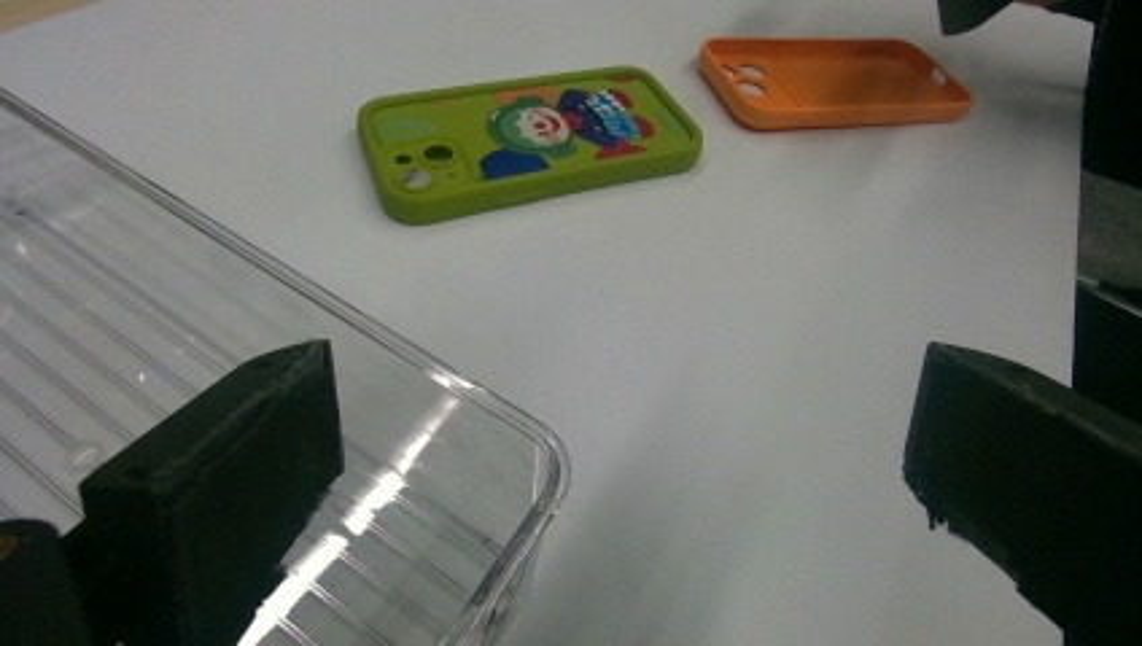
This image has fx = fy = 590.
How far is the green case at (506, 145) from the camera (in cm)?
27.2
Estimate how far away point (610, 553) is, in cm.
16.4
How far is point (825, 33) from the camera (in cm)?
38.7
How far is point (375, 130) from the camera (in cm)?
25.3
